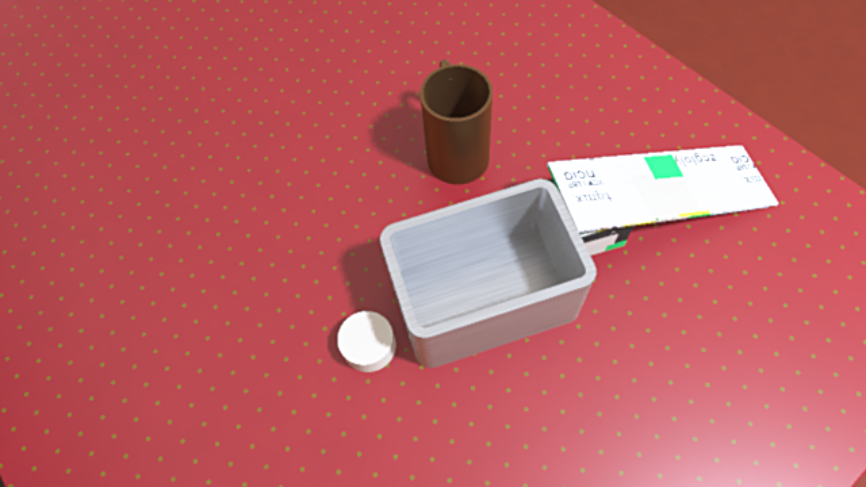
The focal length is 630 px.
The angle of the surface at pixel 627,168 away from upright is 73 degrees.
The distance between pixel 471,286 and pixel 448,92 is 194 millimeters.
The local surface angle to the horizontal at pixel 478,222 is 90 degrees.
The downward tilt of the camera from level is 63 degrees.
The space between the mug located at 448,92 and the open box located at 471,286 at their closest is 69 millimeters.
